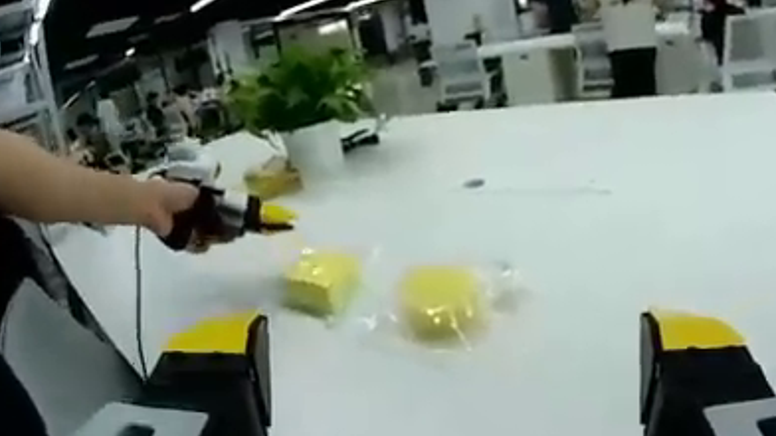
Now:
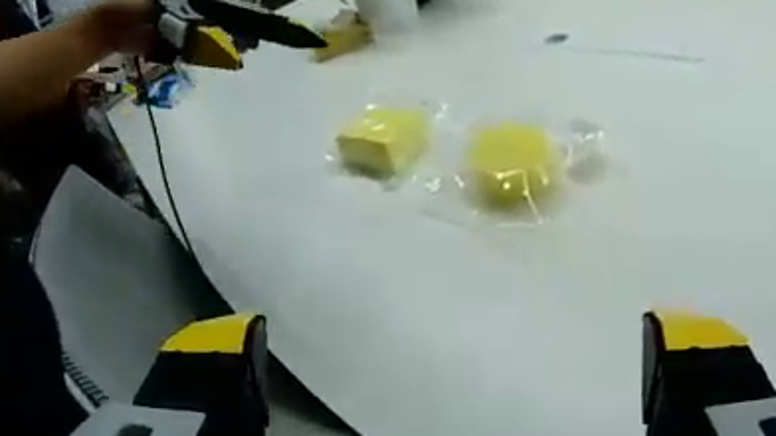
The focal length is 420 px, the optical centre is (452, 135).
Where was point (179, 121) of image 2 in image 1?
[117, 249]
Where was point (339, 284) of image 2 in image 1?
[293, 409]
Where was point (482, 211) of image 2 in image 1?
[415, 343]
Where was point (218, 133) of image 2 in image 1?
[159, 266]
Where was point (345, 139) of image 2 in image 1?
[286, 281]
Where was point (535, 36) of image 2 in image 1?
[454, 182]
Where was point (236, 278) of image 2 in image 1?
hidden
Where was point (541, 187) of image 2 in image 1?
[467, 319]
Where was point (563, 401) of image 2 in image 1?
out of view
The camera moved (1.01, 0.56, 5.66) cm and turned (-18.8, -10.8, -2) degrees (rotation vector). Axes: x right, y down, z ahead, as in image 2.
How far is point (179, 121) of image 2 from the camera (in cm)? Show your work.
Match in image 1: (117, 249)
Lens distortion: too large to triangulate
Depth by eye ≈ 83.2 cm
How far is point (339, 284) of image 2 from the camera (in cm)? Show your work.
Match in image 1: (293, 409)
Lens distortion: too large to triangulate
Depth by eye ≈ 32.6 cm
